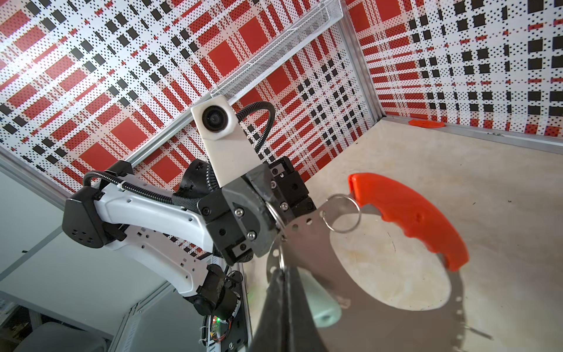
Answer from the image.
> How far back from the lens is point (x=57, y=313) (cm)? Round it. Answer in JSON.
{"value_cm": 75}
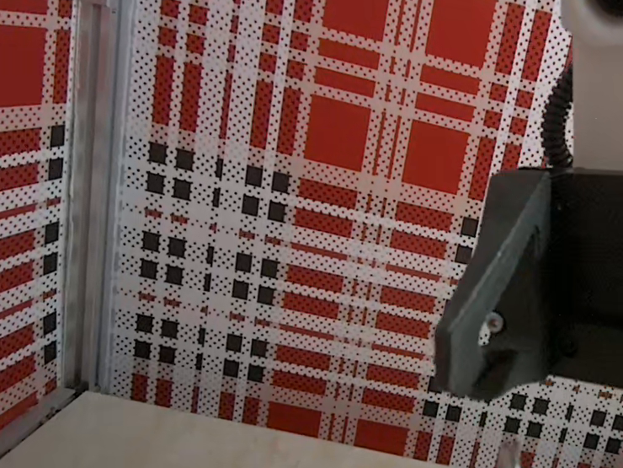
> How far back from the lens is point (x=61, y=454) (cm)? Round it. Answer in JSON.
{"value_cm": 68}
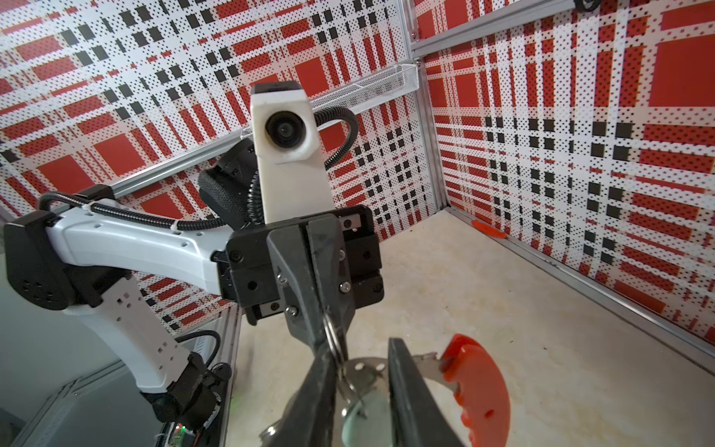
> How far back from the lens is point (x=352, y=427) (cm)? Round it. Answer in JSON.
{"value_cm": 9}
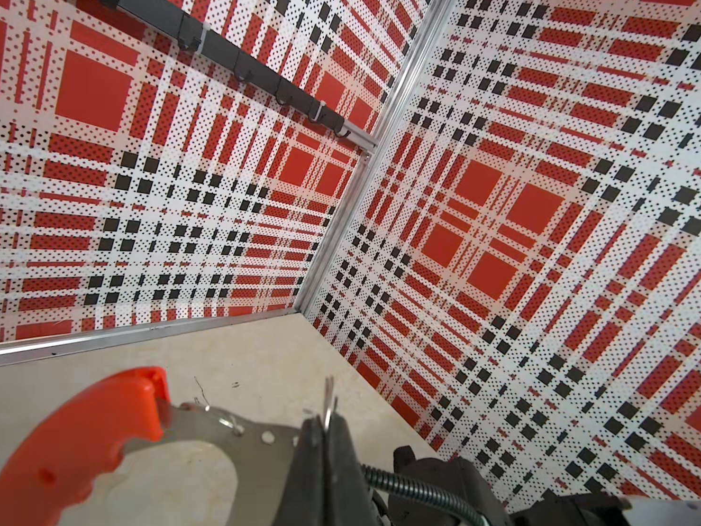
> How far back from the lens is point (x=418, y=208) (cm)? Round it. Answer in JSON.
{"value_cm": 75}
